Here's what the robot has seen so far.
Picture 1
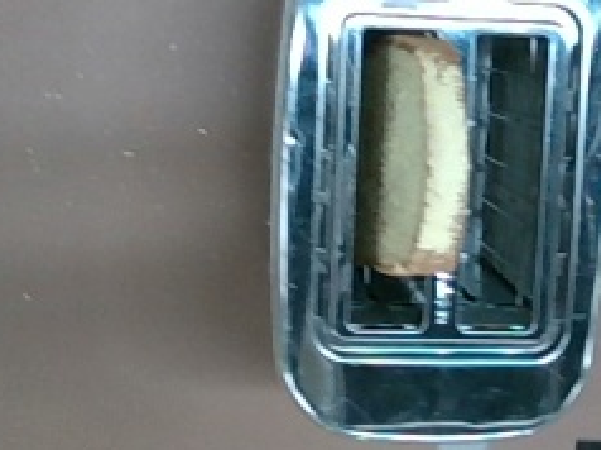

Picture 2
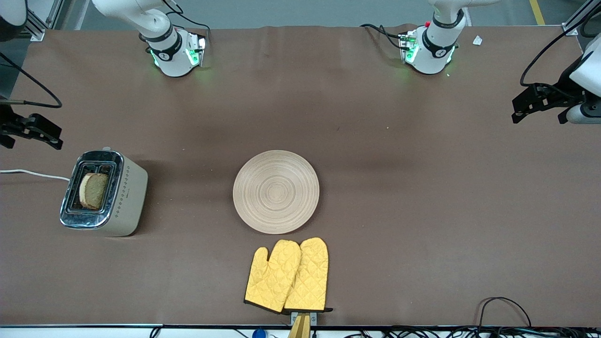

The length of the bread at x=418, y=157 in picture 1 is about 0.108 m.
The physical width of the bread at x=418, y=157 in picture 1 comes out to 0.051 m.
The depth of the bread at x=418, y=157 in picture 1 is 0.432 m.
